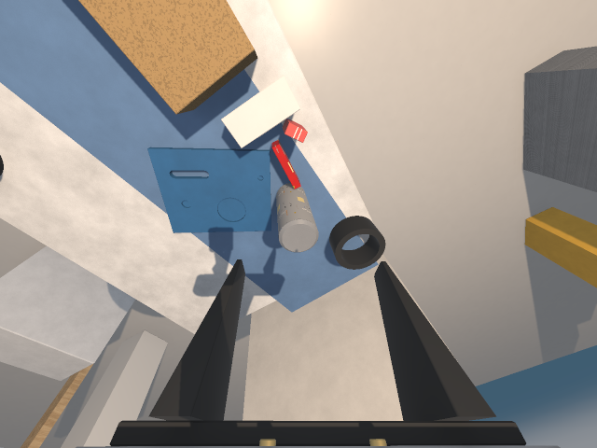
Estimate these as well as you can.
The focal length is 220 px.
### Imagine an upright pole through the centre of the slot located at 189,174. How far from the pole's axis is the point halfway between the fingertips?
15.5 cm

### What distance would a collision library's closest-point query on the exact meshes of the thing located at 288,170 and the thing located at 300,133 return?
1.9 cm

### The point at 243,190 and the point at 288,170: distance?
9.0 cm

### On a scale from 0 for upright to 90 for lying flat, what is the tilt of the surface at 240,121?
90 degrees

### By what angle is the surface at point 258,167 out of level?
0 degrees

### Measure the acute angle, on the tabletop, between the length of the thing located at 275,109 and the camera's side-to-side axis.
30 degrees

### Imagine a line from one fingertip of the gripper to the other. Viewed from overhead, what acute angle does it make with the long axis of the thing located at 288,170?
63 degrees

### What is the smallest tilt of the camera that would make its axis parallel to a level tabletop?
58 degrees

